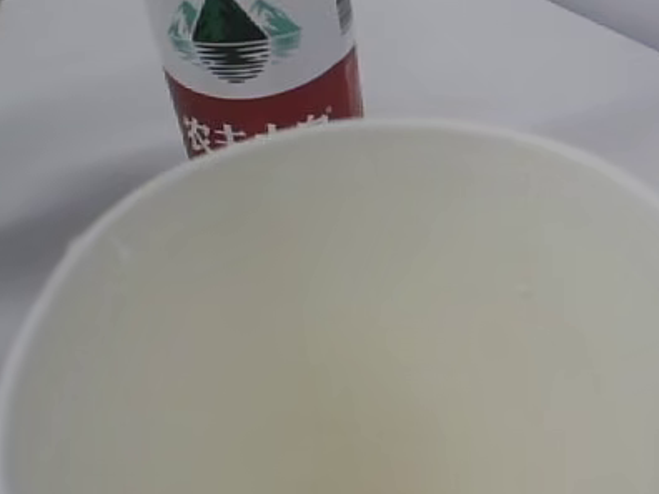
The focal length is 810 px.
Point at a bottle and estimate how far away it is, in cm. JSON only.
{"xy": [258, 59], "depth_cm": 24.1}
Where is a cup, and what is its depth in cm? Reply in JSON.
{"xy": [380, 421], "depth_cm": 13.8}
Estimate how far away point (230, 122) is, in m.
0.253
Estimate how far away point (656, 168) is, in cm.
36.8
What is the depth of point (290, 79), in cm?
24.7
